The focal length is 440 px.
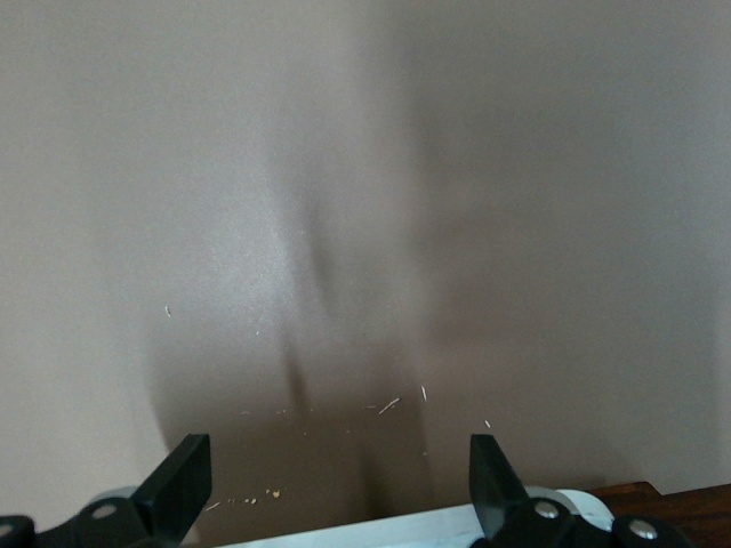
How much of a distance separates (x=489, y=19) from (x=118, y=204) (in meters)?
0.23

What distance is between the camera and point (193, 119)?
0.804 feet

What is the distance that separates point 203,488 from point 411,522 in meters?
0.12

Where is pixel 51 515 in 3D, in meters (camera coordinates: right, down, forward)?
(-0.215, 0.161, 0.299)

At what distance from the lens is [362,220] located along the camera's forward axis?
259 mm

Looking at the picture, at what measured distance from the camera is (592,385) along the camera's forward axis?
0.28m

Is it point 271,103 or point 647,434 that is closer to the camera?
point 271,103

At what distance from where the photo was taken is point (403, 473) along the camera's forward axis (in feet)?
0.97

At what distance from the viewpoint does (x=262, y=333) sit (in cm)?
27.4

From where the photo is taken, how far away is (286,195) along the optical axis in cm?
25.5

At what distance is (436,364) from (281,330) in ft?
0.33

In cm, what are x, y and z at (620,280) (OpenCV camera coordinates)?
(15.3, 0.1, 26.8)

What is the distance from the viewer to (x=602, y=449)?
0.29 meters

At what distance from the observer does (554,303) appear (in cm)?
27.1

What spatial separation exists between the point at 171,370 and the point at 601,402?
27.6cm

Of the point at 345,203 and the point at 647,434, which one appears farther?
the point at 647,434

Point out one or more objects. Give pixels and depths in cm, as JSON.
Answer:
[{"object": "box", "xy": [673, 499], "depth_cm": 28.6}]

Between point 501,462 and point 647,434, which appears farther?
point 647,434
